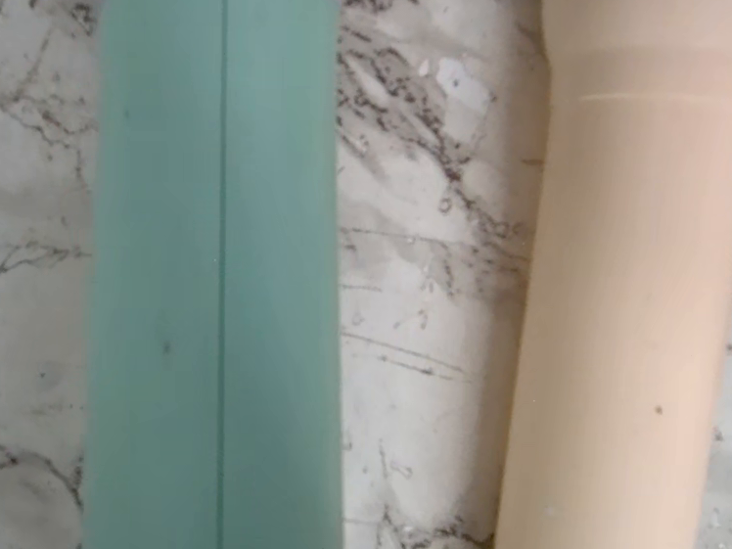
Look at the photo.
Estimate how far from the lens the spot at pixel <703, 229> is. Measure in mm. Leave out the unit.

136

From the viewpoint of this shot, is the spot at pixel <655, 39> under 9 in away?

yes

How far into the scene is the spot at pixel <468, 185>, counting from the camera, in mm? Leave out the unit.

155

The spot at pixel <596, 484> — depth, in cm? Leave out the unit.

13.7

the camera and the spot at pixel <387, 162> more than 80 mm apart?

yes

